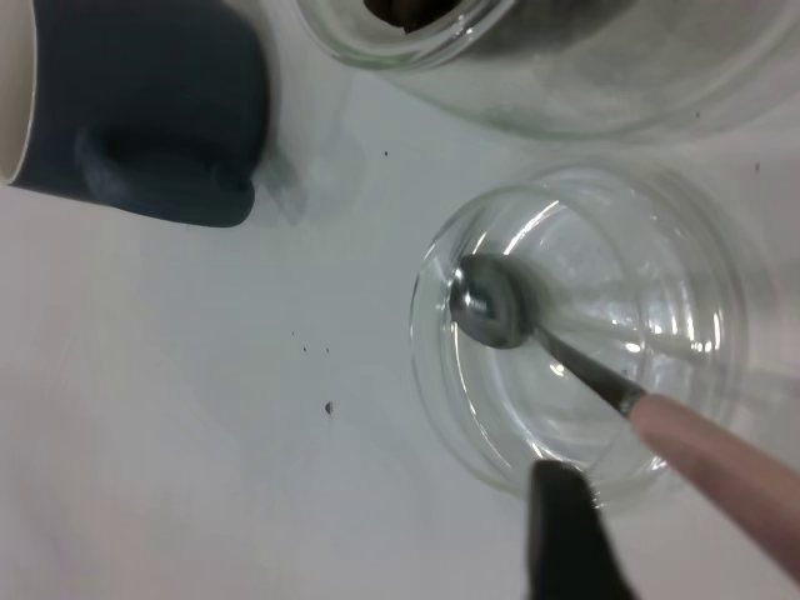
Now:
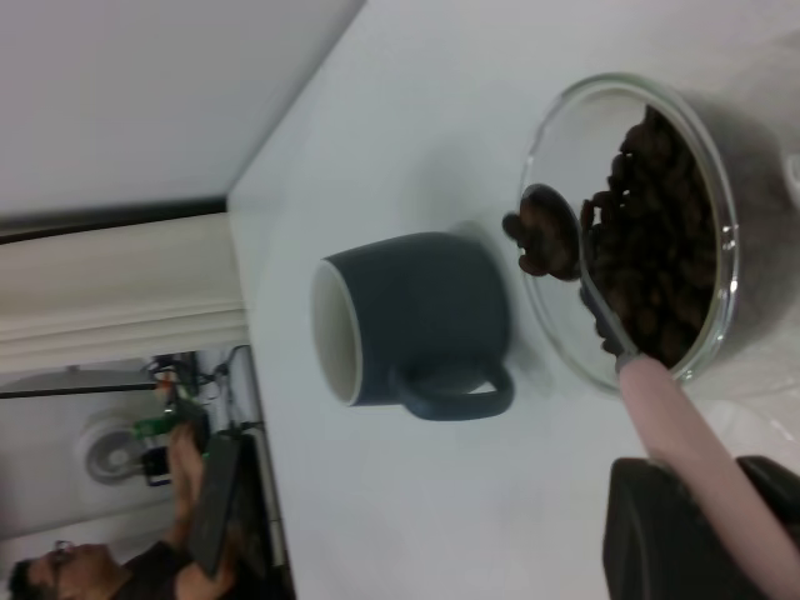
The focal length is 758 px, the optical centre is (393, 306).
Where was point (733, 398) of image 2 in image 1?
[527, 206]
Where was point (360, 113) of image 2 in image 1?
out of view
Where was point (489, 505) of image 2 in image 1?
[204, 370]
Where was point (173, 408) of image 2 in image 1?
out of view
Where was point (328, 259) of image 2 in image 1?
out of view
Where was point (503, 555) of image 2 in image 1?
[210, 431]
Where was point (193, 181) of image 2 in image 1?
out of view
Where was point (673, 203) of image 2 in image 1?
out of view
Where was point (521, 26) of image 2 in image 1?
out of view
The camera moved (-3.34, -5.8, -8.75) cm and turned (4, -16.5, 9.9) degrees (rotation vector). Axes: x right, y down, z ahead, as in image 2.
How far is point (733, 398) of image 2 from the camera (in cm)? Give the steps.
Match in image 1: (527, 206)
Lens distortion: small
With the camera's turn undone = (527, 206) rotated by (-4, 16.5, -9.9) degrees = (751, 209)
Disparity in y = 209 − 398 = -189 px
Pixels from centre = 209 − 306 = -97 px
Depth = (focal length × move down − pixels from centre × move ahead) ÷ disparity = (758 × (-5.8) − (-97) × (-8.75)) ÷ (-189) = (-4396.4 − 848.75) ÷ (-189) = -5245.15 ÷ (-189) = 27.8 cm
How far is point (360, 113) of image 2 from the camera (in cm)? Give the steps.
Match in image 1: out of view, so can't triangulate
Depth by eye ≈ 54.4 cm
